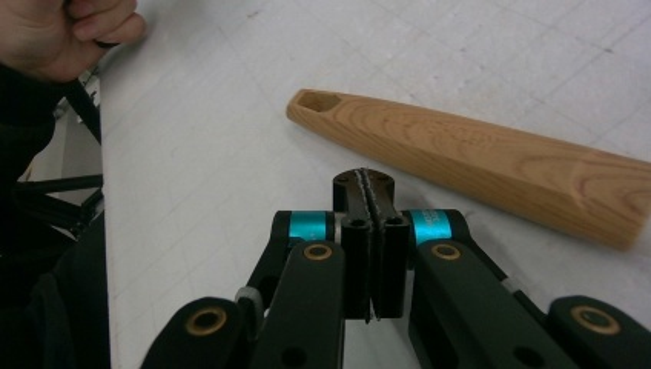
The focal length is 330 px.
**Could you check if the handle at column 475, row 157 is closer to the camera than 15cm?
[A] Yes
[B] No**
A

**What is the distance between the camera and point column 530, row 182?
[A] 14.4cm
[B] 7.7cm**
B

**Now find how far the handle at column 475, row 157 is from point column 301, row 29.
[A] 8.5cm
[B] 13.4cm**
B

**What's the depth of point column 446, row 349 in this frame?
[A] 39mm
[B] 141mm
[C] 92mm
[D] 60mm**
D

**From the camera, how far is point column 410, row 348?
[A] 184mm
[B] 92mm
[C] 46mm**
B

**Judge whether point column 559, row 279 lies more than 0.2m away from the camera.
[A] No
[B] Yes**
A

